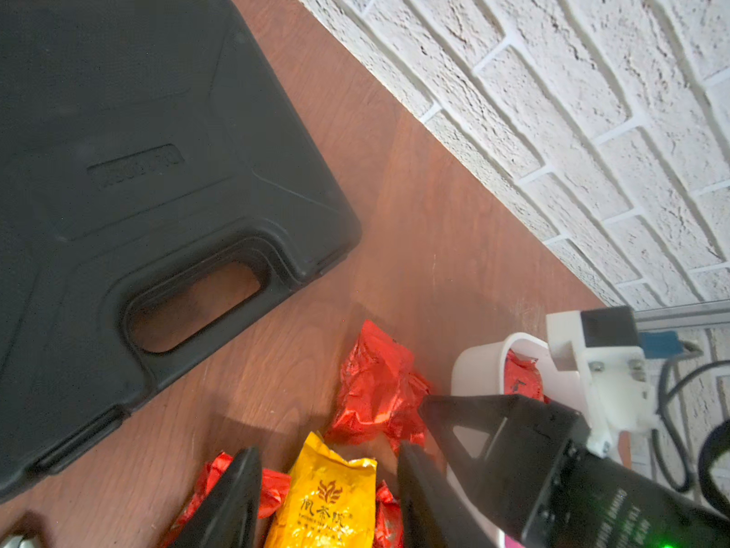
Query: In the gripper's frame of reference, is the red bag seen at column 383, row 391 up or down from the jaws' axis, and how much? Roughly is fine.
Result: Down: 10 centimetres.
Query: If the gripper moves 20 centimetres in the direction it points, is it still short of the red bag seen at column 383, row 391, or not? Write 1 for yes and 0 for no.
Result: 0
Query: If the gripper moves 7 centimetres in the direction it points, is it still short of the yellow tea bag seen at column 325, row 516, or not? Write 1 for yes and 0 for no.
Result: 0
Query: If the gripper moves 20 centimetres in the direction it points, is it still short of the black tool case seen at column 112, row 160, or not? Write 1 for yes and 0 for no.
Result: 0
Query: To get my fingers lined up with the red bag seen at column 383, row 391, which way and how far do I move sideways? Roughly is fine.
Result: Right: 4 centimetres.
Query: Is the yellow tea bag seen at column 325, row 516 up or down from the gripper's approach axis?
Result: Down.
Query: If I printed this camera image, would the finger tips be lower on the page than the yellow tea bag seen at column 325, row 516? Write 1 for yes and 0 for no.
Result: 0.
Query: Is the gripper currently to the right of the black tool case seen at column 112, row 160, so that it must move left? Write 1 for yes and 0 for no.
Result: 1
